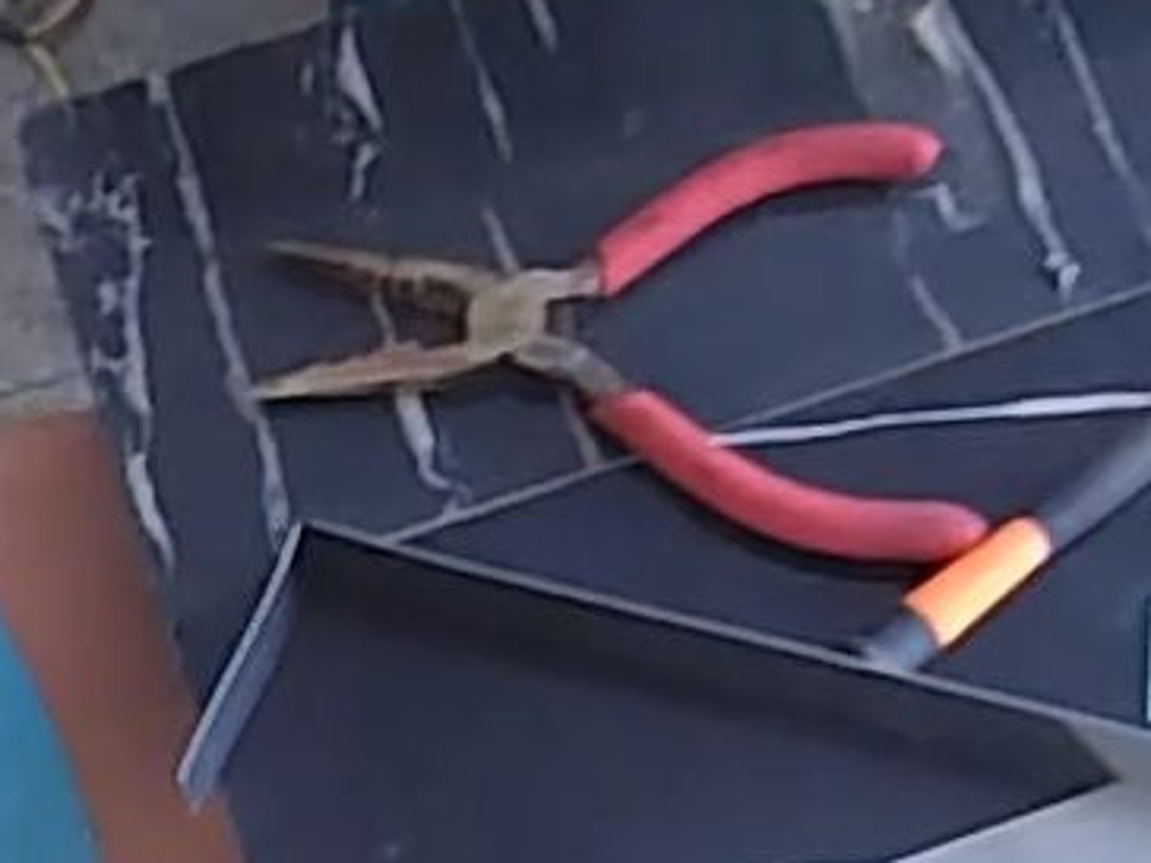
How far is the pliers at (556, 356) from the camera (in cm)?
44.7
